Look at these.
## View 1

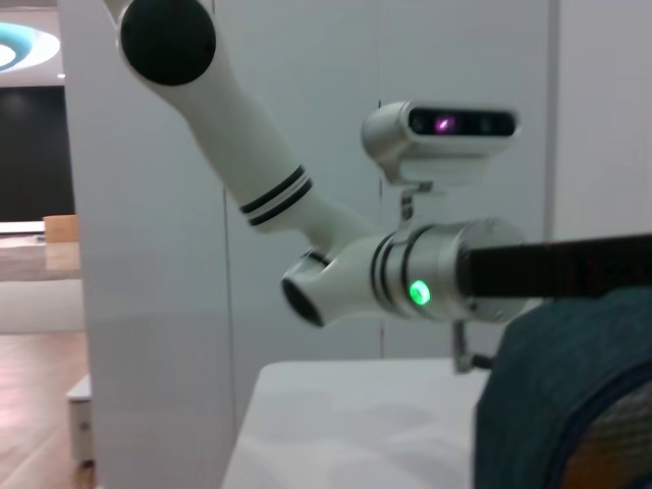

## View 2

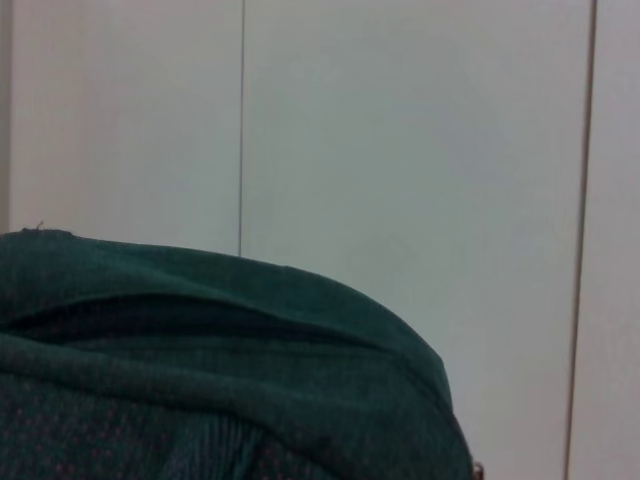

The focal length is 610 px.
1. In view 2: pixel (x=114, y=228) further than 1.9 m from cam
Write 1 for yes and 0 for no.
0
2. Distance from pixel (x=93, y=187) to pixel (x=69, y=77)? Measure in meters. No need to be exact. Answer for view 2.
Somewhere around 0.2 m.
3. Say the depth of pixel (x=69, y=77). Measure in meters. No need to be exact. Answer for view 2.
Estimated at 1.0 m.
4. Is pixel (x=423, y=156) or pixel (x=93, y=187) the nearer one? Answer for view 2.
That would be pixel (x=423, y=156).
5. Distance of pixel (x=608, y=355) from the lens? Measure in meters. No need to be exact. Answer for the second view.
0.4 m from the camera.
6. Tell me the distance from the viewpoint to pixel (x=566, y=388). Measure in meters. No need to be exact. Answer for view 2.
It's about 0.5 m away.
